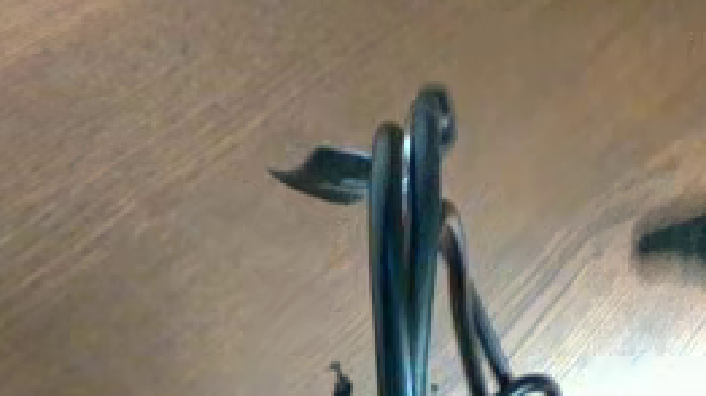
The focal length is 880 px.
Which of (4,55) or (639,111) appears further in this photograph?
(639,111)

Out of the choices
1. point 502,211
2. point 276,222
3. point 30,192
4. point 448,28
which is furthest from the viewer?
point 448,28

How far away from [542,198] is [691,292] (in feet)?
0.358

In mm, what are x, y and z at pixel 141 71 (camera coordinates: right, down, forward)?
(-106, -65, 449)

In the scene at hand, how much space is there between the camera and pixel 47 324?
0.392 metres

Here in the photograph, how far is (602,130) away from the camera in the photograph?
53.7cm

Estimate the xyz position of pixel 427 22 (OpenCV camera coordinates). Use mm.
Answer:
(45, -106, 521)

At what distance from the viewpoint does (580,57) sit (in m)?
0.553

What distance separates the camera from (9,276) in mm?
395

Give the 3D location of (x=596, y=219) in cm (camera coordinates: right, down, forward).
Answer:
(14.5, 1.2, 51.0)

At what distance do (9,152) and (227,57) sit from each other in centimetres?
11.9

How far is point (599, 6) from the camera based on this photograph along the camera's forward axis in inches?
22.63

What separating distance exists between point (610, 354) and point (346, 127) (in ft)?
0.629

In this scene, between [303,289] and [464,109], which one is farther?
[464,109]

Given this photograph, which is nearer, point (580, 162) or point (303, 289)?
point (303, 289)

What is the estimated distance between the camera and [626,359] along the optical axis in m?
0.483

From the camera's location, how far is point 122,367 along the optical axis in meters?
0.396

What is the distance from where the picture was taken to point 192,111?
17.74 inches

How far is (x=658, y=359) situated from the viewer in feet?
1.606

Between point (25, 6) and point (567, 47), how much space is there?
32.0 centimetres

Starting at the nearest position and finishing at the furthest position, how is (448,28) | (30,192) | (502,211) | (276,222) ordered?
1. (30,192)
2. (276,222)
3. (502,211)
4. (448,28)

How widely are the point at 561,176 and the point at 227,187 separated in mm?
199

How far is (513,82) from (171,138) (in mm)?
210
